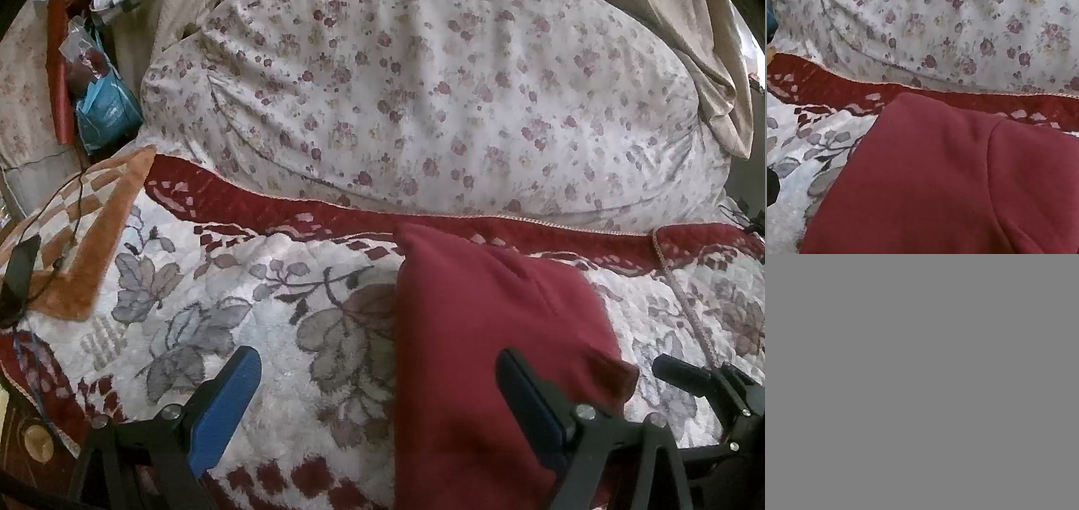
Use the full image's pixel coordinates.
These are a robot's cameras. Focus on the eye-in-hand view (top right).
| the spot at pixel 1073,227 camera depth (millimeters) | 140 |
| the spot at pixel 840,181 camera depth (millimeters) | 209 |
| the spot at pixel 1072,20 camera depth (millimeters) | 383 |
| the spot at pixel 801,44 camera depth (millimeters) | 727 |
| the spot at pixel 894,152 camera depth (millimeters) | 226 |
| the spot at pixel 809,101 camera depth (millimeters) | 586 |
